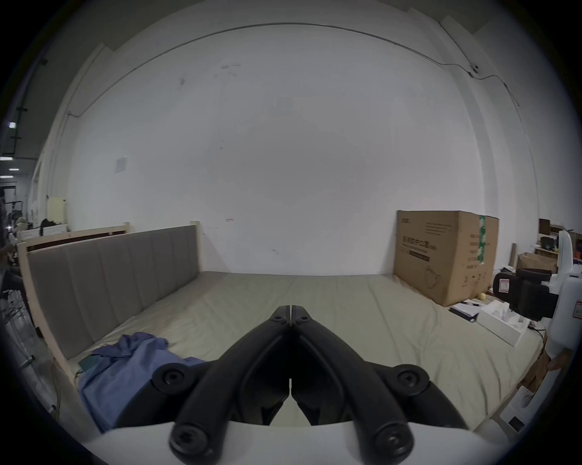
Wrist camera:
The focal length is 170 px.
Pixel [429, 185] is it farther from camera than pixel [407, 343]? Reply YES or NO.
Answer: YES.
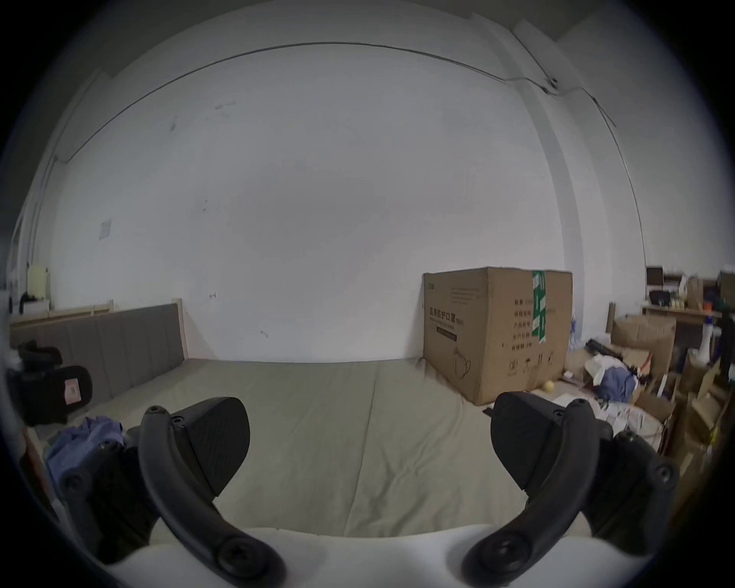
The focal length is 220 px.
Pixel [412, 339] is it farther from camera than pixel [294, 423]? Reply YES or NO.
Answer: YES.
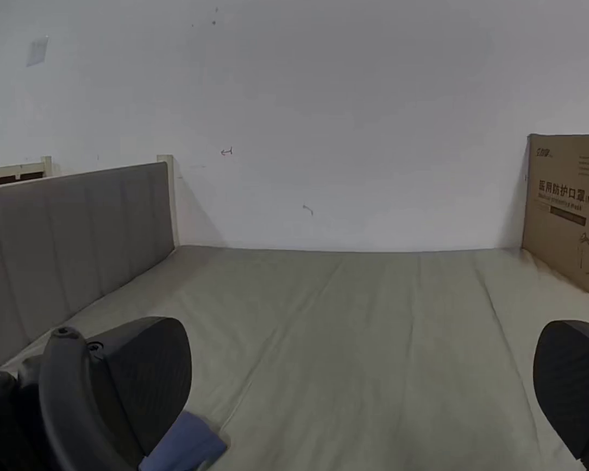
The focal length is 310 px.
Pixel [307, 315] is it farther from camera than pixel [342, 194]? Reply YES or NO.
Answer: NO.
